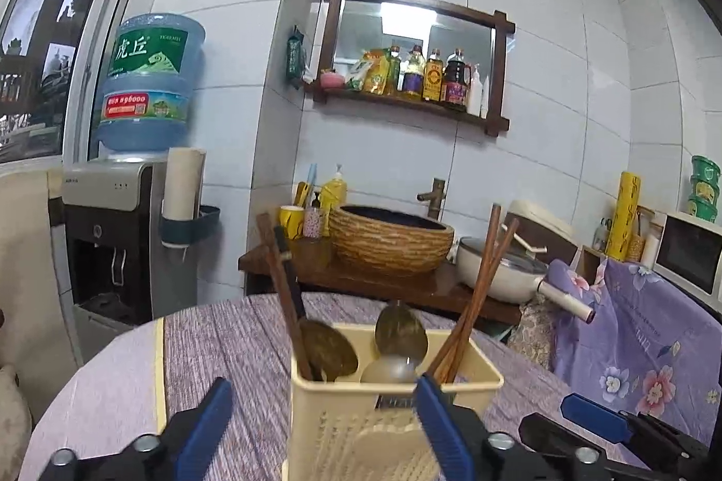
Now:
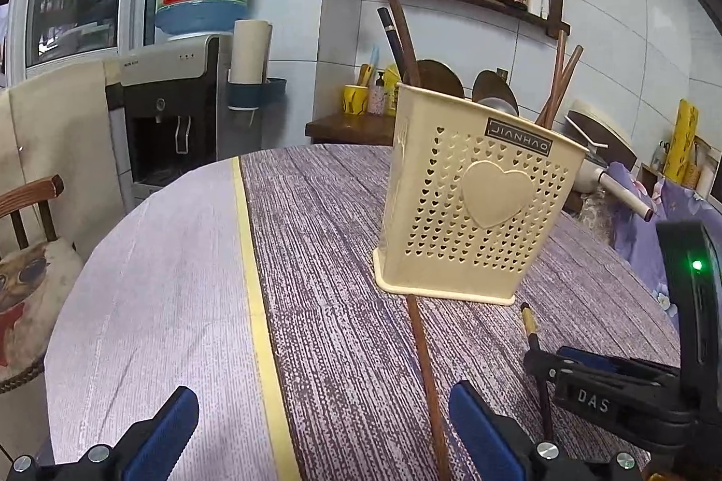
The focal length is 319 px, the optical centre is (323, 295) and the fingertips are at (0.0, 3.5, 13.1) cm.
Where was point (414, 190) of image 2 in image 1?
[305, 456]
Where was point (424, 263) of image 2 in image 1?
out of view
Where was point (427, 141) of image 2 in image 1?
[313, 423]
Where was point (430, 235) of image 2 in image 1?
[326, 479]
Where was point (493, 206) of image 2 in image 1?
[387, 456]
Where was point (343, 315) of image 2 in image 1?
out of view
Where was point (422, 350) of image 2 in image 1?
out of view
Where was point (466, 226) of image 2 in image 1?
[361, 470]
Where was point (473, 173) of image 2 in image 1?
[363, 440]
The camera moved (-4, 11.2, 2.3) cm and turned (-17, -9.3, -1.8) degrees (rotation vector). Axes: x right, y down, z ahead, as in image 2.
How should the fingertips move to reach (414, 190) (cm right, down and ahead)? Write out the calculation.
Same point in image 1: (305, 456)
Lens distortion: too large to triangulate
Depth ~ 18.9 cm
Right of the camera ~ 5.8 cm
Down from the camera ~ -6.7 cm
From the fingertips = (right, down, depth) - fingertips = (5.8, -6.7, 18.9) - (0.0, 3.5, 13.1) = (5.8, -10.2, 5.8) cm
Between the fingers? no
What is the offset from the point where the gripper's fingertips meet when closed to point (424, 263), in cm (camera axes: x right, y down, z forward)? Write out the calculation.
Same point in image 1: out of view, so can't triangulate
Depth ~ 22.8 cm
Right of the camera ~ 7.5 cm
Down from the camera ~ -2.4 cm
From the fingertips = (right, down, depth) - fingertips = (7.5, -2.4, 22.8) - (0.0, 3.5, 13.1) = (7.5, -5.9, 9.7) cm
Between the fingers? no
